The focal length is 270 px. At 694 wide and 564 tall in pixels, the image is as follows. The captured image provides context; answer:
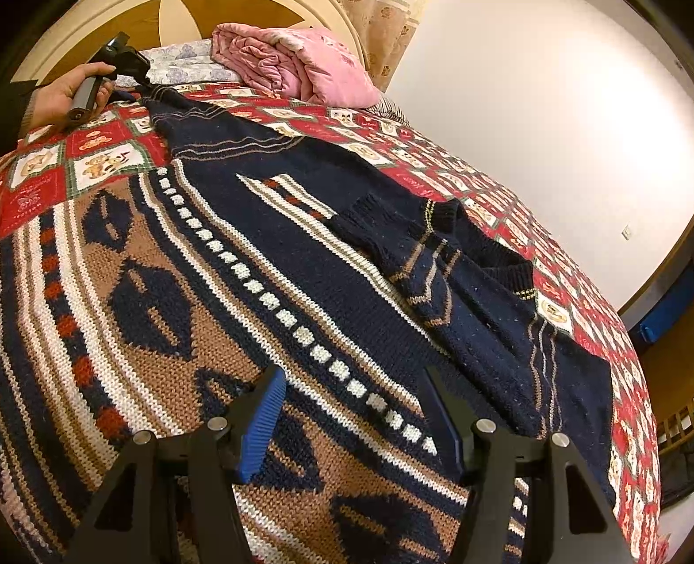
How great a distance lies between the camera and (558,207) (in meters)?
1.458

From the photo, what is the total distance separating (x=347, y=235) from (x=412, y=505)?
17.1 centimetres

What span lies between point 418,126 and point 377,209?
1.788 meters

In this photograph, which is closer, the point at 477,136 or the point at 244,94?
the point at 244,94

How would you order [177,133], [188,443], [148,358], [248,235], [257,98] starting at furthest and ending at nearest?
[257,98] → [177,133] → [248,235] → [148,358] → [188,443]

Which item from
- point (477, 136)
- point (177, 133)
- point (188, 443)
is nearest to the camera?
point (188, 443)

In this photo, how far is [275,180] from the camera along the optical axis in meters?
0.215

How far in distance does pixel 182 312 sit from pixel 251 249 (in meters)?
0.057

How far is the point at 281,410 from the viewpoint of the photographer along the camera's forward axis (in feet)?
0.316

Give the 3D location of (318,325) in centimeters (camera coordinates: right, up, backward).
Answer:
(-1.4, -2.1, -13.3)

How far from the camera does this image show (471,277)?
0.747 ft

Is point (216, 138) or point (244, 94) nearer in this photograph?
point (216, 138)

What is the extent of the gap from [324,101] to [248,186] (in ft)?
1.931

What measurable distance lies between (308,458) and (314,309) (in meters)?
0.074

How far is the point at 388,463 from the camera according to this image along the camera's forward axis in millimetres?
96

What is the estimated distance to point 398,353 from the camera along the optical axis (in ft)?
0.468

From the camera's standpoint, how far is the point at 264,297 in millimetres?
130

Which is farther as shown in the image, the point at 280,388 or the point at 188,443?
the point at 280,388

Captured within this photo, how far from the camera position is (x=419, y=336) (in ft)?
0.521

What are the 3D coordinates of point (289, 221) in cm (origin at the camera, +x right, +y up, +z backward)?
(-4.0, 4.2, -18.1)

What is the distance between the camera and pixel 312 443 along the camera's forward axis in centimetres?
9.2

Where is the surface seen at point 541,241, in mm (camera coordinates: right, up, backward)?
(597, 135, -678)

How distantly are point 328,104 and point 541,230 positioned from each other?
0.890 metres
